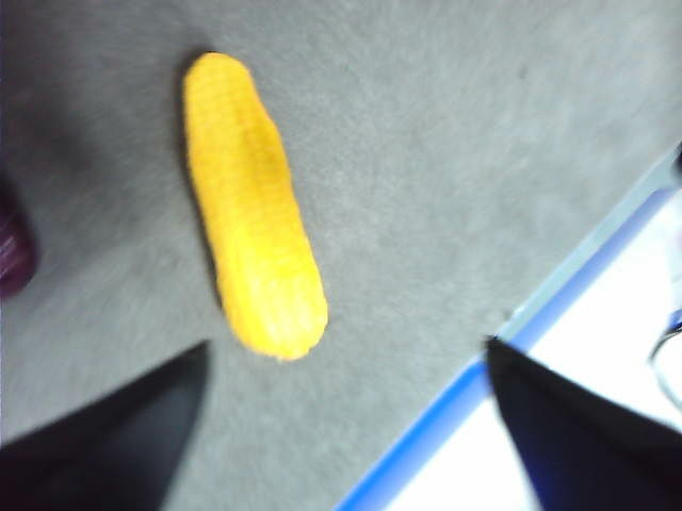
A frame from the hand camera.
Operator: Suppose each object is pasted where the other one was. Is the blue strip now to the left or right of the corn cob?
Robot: left
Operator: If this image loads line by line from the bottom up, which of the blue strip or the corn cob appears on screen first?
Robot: the blue strip
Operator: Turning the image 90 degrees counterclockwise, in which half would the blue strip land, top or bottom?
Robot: top
